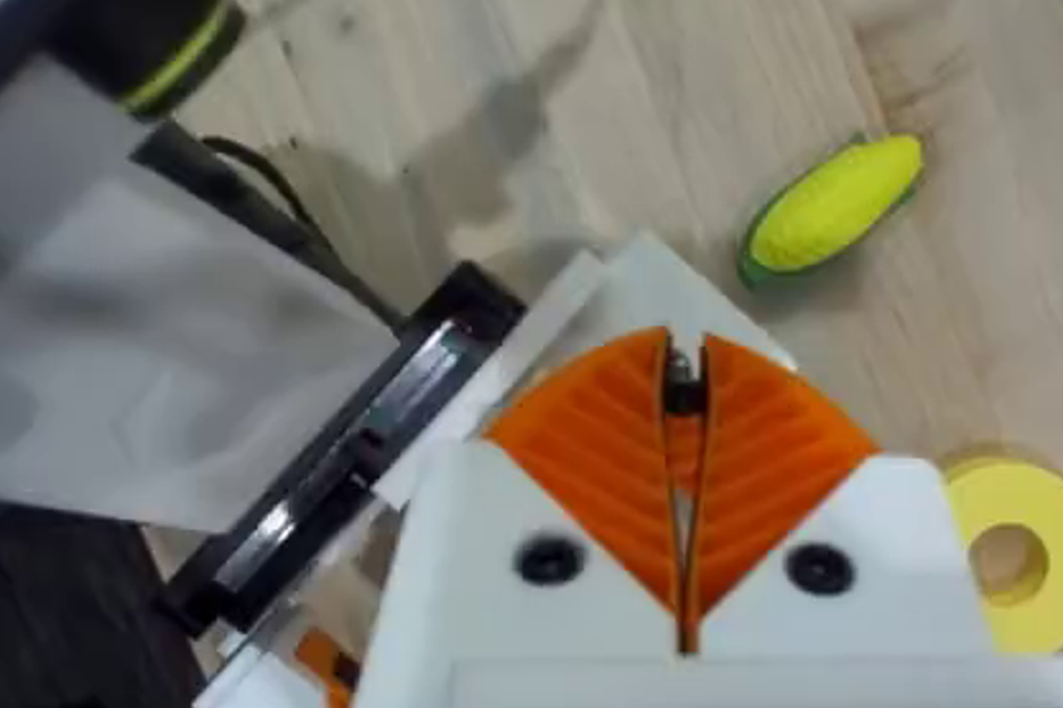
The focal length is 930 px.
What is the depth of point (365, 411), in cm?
20.2
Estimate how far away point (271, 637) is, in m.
0.22
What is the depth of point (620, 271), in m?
0.22
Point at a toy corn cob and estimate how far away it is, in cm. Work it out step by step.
Position in the image: (817, 217)
Opposite edges: (740, 268), (920, 148)
Size in pixels = sqrt((920 - 740)**2 + (268 - 148)**2) = 216 px
Actual size ~ 8.7 cm
Distance from the camera = focal length * actual size / size in pixels = 930 * 8.7 / 216 = 37.5 cm
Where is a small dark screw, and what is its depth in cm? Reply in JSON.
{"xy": [817, 566], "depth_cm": 12.8}
